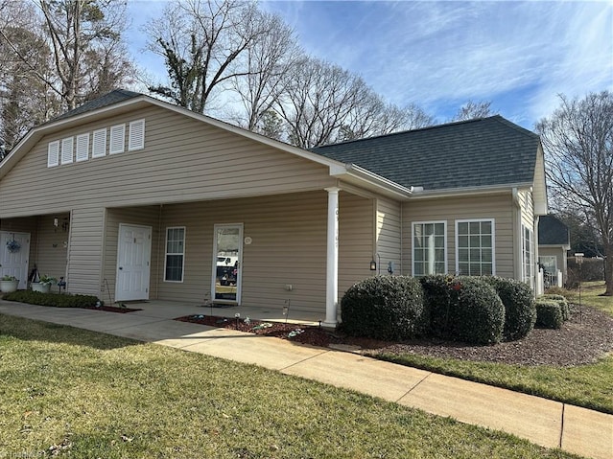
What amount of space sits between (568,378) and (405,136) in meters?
8.81

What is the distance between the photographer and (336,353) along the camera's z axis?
590cm

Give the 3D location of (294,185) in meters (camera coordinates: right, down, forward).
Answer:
(-0.23, -0.83, 7.61)

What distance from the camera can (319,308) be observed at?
943 cm

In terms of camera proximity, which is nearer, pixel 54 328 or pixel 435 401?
pixel 435 401

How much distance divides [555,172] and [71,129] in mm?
21786

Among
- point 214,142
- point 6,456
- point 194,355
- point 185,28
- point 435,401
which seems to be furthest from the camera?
point 185,28

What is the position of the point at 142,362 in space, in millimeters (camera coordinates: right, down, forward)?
(-2043, 1661, 5034)

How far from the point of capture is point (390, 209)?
30.6 ft

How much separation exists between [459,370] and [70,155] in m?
11.6

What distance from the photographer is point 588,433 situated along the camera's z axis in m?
3.47

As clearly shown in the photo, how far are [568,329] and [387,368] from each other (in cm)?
510

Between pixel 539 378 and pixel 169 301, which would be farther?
pixel 169 301

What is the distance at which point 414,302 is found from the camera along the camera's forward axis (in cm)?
642

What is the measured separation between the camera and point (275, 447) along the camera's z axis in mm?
3025

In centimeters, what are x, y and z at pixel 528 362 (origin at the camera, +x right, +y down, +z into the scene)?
(299, 180, 546)

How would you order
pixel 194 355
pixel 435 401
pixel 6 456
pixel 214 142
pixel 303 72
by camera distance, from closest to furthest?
pixel 6 456 < pixel 435 401 < pixel 194 355 < pixel 214 142 < pixel 303 72

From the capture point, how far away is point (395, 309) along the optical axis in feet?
20.5

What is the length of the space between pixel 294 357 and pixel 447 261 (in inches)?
200

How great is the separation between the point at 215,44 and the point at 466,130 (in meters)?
19.0

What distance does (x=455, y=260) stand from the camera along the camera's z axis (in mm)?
9097

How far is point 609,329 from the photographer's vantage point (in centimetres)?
851

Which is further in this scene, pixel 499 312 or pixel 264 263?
pixel 264 263
